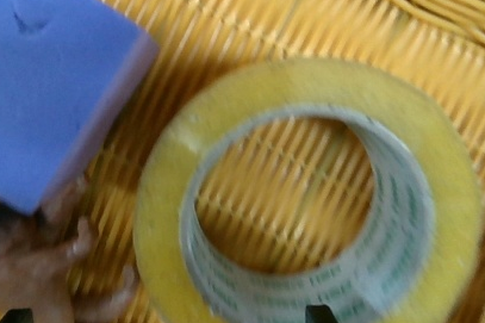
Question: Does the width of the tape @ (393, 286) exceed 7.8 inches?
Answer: no

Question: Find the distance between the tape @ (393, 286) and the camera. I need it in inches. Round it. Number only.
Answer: 6

